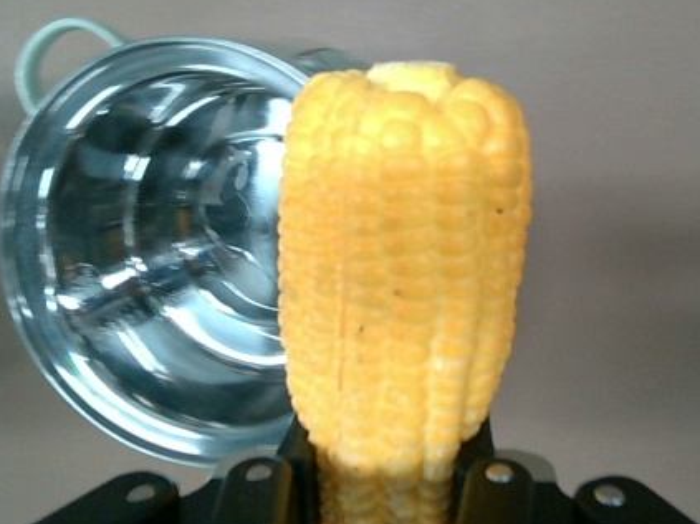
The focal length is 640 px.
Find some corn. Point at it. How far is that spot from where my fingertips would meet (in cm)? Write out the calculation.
Where the fingertips would meet: pixel (398, 425), depth ~ 16.4 cm
Corn: pixel (406, 207), depth ~ 10.8 cm
Ahead = object depth - fingertip depth = 10.8 - 16.4 = -5.6 cm
Right of the fingertips ~ 0.5 cm
Down from the fingertips ~ -5.7 cm
Distance = sqrt(ahead**2 + right**2 + down**2) = sqrt((-5.6)**2 + 0.5**2 + (-5.7)**2) = 8.0 cm
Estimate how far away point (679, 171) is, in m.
0.423
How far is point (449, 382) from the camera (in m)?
0.118
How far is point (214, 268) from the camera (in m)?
0.431
